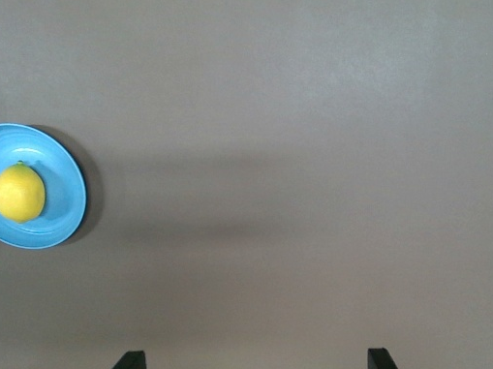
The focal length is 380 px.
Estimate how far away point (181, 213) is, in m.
0.604
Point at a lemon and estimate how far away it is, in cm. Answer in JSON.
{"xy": [19, 196], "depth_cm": 53.6}
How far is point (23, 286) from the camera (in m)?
0.645
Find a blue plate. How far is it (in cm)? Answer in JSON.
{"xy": [0, 145], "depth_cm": 56.4}
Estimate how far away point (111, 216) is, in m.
0.608
